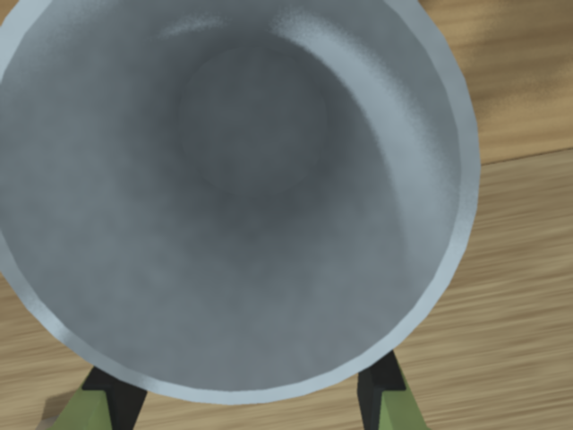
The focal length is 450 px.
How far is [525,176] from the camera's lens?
0.534ft

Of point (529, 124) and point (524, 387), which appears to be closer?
point (529, 124)

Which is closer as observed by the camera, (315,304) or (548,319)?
(315,304)

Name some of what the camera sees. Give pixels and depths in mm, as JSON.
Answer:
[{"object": "cup", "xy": [232, 185], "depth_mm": 157}]

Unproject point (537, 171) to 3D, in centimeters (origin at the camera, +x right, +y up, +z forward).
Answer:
(9.0, 1.6, 16.2)

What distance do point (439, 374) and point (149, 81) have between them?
0.161 meters

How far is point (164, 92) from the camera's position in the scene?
13.0 cm

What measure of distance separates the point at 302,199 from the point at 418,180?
2.46 inches

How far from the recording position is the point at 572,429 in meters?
0.202

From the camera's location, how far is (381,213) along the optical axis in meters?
0.101

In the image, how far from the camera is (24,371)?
7.28 inches

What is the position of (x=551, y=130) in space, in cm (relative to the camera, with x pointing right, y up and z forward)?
(9.3, 3.0, 15.8)

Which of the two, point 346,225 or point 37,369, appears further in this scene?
point 37,369

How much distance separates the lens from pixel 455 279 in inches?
6.93

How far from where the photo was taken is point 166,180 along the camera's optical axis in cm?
13.4

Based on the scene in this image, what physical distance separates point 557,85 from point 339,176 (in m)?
0.086

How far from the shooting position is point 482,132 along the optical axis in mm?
158

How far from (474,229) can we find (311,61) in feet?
0.295
